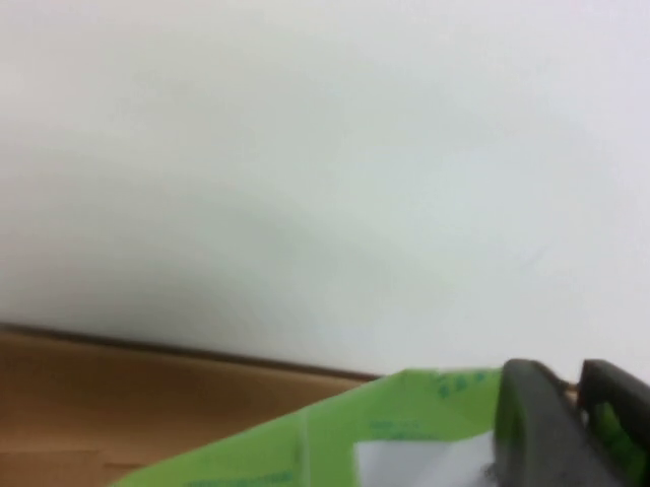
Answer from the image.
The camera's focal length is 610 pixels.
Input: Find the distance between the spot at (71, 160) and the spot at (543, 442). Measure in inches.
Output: 7.8 in
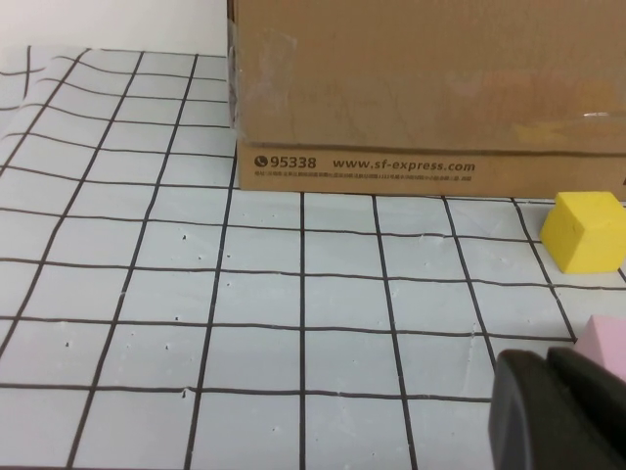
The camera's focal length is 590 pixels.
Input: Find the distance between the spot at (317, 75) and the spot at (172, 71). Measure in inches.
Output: 9.5 in
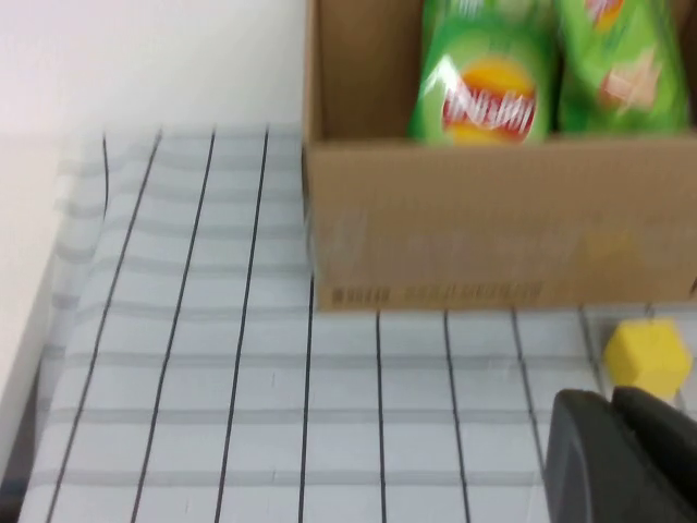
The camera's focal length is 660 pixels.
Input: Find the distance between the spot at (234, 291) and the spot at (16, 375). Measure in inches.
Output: 6.4 in
